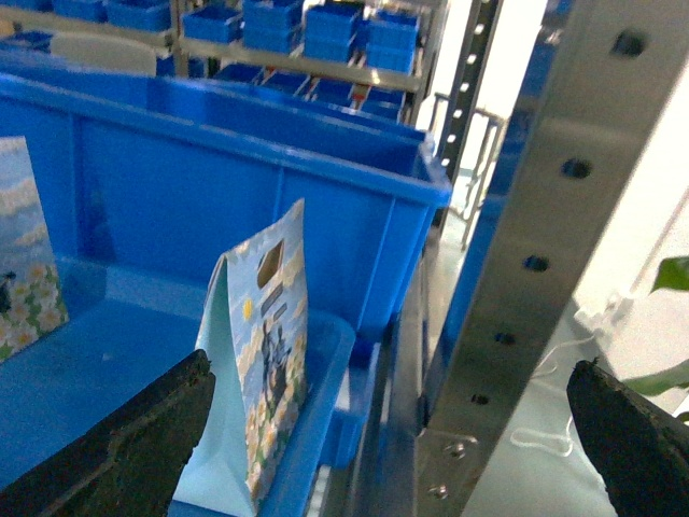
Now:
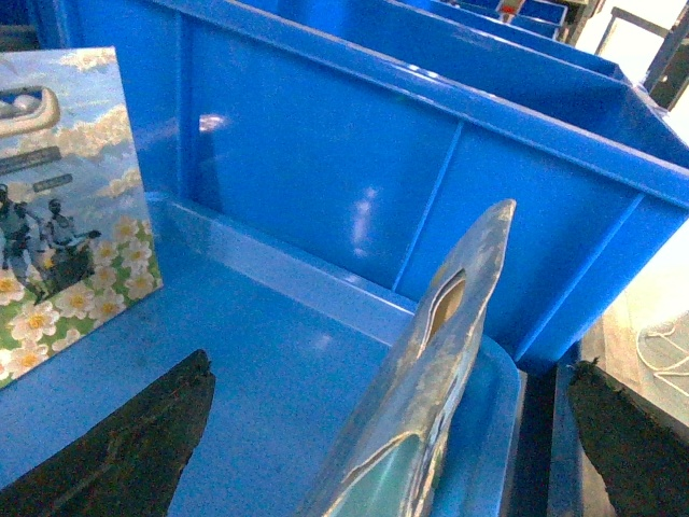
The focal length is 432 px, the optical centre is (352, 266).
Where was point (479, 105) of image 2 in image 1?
[290, 155]
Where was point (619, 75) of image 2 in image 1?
[424, 139]
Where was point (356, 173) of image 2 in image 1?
[219, 213]
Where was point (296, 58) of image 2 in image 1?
[164, 138]
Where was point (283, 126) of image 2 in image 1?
[160, 186]
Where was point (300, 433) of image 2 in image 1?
hidden
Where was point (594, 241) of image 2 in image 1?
[380, 234]
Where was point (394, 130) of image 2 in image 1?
[239, 179]
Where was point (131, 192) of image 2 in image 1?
[40, 242]
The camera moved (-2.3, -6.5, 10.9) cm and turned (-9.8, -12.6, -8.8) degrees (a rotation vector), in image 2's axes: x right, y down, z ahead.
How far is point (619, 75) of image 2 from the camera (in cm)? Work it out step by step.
Same point in image 1: (424, 139)
Lens distortion: small
Without the rotation = (424, 139) rotated by (9.8, 12.6, 8.8) degrees = (564, 63)
Shift in x = 564 - 619 = -55 px
Pixels from centre = 564 - 352 = 212 px
Depth = (focal length * move right - pixels from centre * move ahead) / shift = (432 * (-2.3) - 212 * 10.9) / (-55) = (-993.6 - 2310.8) / (-55) = -3304.4 / (-55) = 60.1 cm
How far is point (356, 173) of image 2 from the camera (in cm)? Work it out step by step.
Same point in image 1: (219, 213)
Lens distortion: small
Without the rotation = (219, 213) rotated by (9.8, 12.6, 8.8) degrees = (330, 127)
Shift in y = 127 - 173 = -46 px
Pixels from centre = 127 - 266 = -139 px
Depth = (focal length * move down - pixels from centre * move ahead) / shift = (432 * (-6.5) - (-139) * 10.9) / (-46) = (-2808 - (-1515.1)) / (-46) = -1292.9 / (-46) = 28.1 cm
